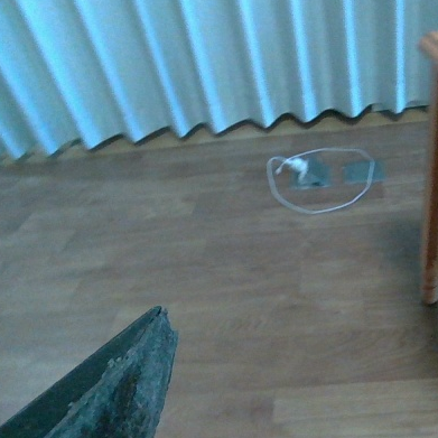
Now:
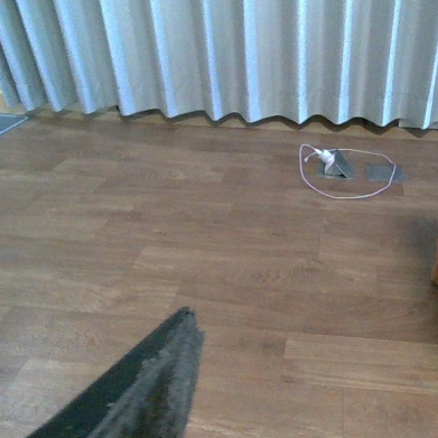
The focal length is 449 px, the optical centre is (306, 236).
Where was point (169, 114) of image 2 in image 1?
[135, 138]
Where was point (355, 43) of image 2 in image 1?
[310, 34]
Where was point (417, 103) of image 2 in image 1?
[387, 86]
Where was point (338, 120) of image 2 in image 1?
[307, 117]
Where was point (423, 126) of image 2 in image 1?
[398, 109]
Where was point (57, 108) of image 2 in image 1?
[17, 153]
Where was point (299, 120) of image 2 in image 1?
[266, 124]
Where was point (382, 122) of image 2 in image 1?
[354, 112]
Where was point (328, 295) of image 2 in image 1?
[314, 335]
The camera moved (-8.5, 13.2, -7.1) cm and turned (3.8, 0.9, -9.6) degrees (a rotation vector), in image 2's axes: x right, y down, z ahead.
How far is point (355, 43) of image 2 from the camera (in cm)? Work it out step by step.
Same point in image 1: (310, 34)
Lens distortion: small
With the camera's turn undone = (310, 34) rotated by (-3.8, -0.9, 9.6) degrees = (333, 72)
Shift in y = 72 − 43 = 29 px
Pixels from centre = 72 − 236 = -164 px
Depth = (focal length × move down − pixels from centre × move ahead) ÷ shift = (449 × 13.2 − (-164) × (-7.1)) ÷ 29 = (5926.8 − 1164.4) ÷ 29 = 4762.4 ÷ 29 = 164.2 cm
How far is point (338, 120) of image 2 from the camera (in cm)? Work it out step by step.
Same point in image 1: (307, 117)
Lens distortion: small
With the camera's turn undone = (307, 117) rotated by (-3.8, -0.9, 9.6) degrees = (317, 149)
Shift in y = 149 − 120 = 29 px
Pixels from centre = 149 − 236 = -87 px
Depth = (focal length × move down − pixels from centre × move ahead) ÷ shift = (449 × 13.2 − (-87) × (-7.1)) ÷ 29 = (5926.8 − 617.7) ÷ 29 = 5309.1 ÷ 29 = 183.1 cm
